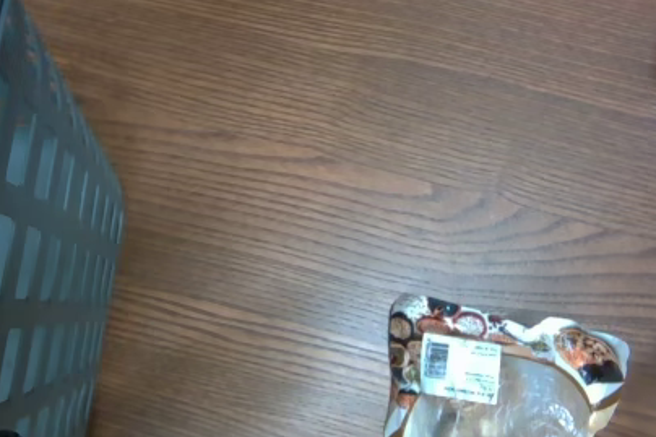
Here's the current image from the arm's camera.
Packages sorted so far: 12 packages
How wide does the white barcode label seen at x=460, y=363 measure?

Around 5.0 cm, I'd say.

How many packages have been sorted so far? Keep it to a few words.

12 packages

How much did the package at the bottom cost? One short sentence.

I can't tell its price from the photo.

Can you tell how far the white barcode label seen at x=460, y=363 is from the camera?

Somewhere near 33.8 cm.

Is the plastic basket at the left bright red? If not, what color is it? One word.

Gray

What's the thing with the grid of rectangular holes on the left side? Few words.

a plastic basket

